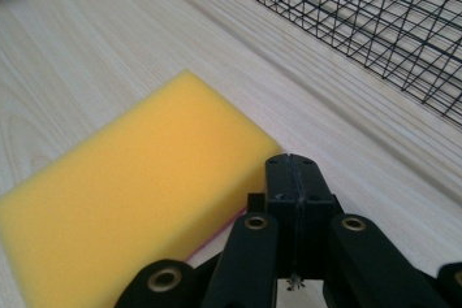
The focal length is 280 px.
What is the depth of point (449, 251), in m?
0.12
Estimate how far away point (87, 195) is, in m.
0.12
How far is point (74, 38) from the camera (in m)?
0.22
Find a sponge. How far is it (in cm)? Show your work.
Location: (133, 195)
Opposite edges: (18, 280), (249, 121)
Size in the image = sqrt((249 - 18)^2 + (280 - 121)^2) = 280 px
True size ≈ 10.5 cm
Distance from the camera = focal length * true size / size in the image = 280 * 10.5 / 280 = 10.5 cm
